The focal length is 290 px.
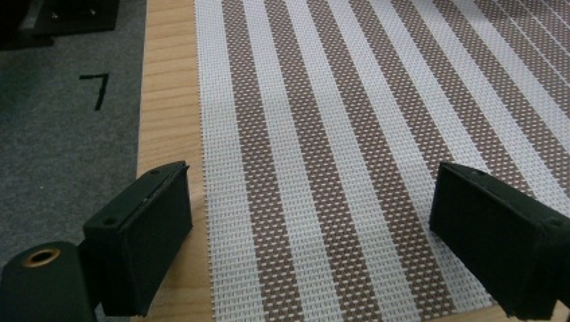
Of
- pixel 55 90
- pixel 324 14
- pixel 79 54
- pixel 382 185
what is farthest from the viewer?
pixel 79 54

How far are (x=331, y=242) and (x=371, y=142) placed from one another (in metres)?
0.043

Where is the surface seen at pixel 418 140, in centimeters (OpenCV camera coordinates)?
(5.3, -0.8, 11.6)

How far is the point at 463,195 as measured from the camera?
0.075 metres

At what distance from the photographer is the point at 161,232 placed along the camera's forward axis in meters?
0.073

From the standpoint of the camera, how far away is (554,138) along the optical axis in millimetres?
116

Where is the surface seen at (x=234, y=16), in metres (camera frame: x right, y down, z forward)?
(-0.026, -0.076, 0.152)

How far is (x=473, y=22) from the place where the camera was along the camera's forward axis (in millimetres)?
150

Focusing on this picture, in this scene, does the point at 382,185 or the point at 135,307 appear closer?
the point at 135,307

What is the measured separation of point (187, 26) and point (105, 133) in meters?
0.886

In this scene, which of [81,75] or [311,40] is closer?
[311,40]

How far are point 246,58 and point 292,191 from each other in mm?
70

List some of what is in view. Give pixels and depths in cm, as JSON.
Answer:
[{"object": "placemat", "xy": [350, 154], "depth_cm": 11.3}]

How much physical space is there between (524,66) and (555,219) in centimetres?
11.2

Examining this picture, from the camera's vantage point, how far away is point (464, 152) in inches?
4.46

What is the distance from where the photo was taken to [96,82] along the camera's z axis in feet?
3.215

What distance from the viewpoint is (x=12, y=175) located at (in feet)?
2.686

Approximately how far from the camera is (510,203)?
0.209 ft
